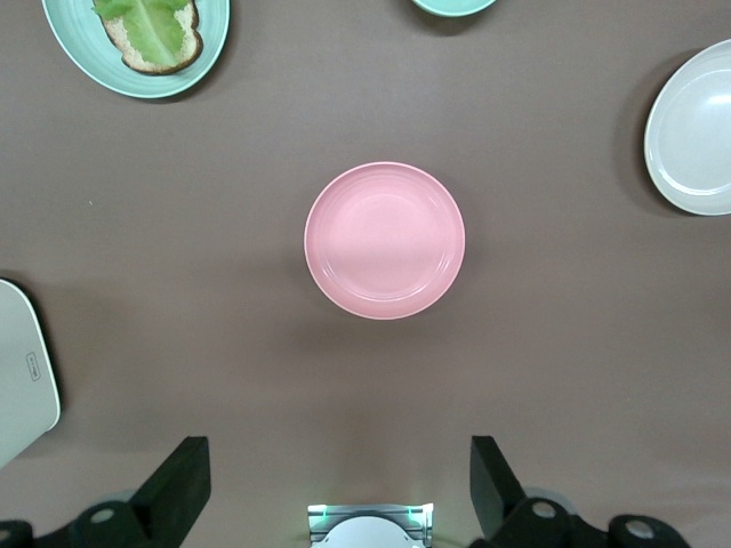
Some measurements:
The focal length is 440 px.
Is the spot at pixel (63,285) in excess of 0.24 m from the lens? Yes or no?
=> Yes
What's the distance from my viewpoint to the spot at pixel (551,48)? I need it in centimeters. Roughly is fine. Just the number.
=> 51
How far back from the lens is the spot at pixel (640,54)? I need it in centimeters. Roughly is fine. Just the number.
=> 51
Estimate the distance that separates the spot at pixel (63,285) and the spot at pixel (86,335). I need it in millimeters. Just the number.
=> 73
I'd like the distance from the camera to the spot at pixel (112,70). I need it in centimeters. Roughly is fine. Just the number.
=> 50
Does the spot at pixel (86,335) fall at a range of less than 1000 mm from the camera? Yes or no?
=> Yes
